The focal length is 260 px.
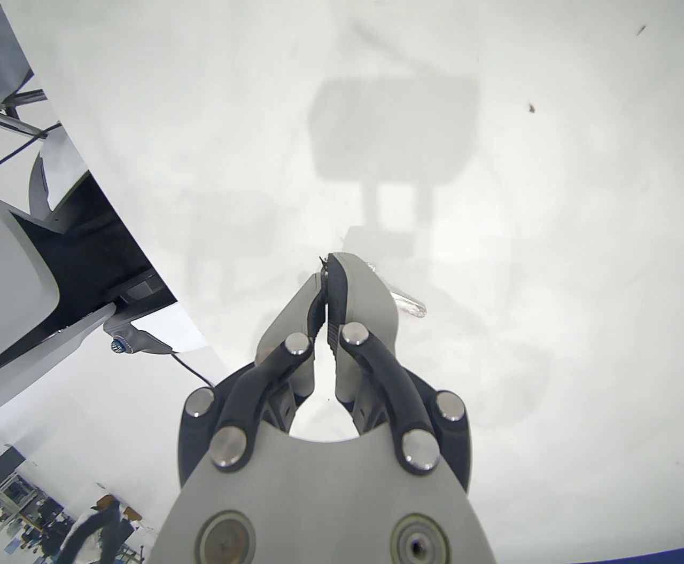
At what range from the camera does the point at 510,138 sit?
0.337 ft

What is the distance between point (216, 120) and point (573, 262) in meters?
0.195

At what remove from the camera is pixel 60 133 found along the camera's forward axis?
0.429 m

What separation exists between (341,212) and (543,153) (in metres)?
0.094

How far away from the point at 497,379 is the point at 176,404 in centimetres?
186.1

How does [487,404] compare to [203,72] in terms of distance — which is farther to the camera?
[487,404]

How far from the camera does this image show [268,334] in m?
0.094

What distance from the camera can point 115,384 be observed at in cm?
163.1

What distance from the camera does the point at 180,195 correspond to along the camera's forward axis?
0.154 metres

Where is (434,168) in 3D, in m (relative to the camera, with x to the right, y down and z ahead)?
(0.047, -0.049, 0.115)

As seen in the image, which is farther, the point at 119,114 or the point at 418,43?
the point at 119,114

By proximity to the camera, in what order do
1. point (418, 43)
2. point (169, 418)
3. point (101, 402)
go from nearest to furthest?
point (418, 43), point (169, 418), point (101, 402)

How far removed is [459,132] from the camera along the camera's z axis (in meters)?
0.107

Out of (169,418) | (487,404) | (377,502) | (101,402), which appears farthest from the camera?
(101,402)

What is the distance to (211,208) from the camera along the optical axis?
152 mm

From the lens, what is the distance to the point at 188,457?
2.38 inches

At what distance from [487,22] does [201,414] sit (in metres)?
0.169

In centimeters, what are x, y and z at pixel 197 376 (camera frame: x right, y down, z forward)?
(-70.9, 54.2, 132.1)

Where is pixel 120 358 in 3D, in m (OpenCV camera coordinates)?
(-1.283, 0.512, 1.492)

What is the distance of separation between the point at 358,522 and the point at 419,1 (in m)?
0.165

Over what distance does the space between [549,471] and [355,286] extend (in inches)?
9.17

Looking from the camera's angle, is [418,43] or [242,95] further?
[242,95]

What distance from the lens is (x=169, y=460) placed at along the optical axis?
189.8 centimetres
